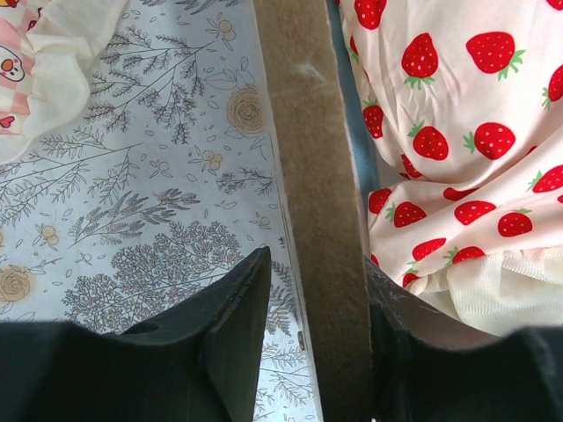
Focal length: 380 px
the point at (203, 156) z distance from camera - 32.1 centimeters.
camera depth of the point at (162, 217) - 32.3 centimeters.
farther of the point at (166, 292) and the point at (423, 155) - The point at (166, 292).
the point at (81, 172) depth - 32.0 centimeters.
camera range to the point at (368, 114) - 25.7 centimeters.
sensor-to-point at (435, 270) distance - 25.3 centimeters.
